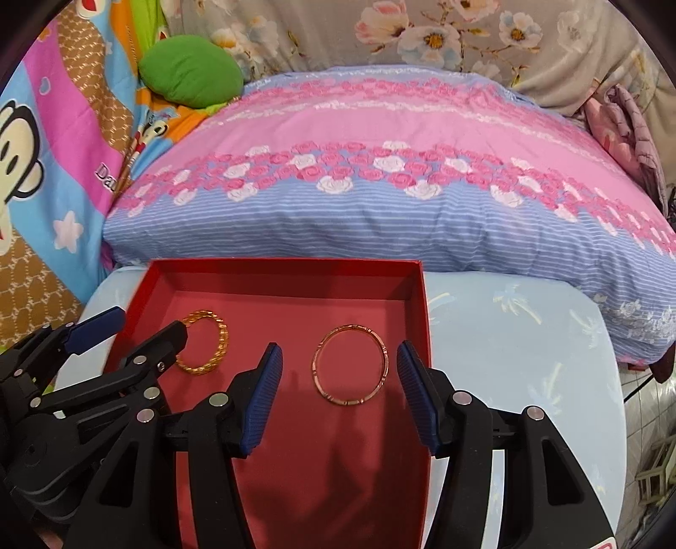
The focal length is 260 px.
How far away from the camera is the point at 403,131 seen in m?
0.341

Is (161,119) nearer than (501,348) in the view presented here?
No

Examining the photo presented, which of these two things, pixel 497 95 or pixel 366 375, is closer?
pixel 366 375

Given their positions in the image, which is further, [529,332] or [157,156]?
[157,156]

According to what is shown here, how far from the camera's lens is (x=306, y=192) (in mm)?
258

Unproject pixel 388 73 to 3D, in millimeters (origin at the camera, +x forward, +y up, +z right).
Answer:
(613, 660, 153)

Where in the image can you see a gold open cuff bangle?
[222, 338]

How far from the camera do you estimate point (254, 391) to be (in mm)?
81

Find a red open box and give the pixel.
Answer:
(416,304)

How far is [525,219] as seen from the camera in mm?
216

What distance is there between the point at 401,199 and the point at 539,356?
0.191m

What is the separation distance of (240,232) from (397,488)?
267 millimetres

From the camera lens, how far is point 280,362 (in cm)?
11.5

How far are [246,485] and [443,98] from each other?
2.474 feet

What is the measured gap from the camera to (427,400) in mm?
73

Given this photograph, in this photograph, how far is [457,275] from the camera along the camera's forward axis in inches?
8.71

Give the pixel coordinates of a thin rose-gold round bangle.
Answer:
(350, 365)

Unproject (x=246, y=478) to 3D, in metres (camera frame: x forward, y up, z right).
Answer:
(0.135, -0.134, -0.064)

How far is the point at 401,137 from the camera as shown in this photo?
1.075ft

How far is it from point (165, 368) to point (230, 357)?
0.087m
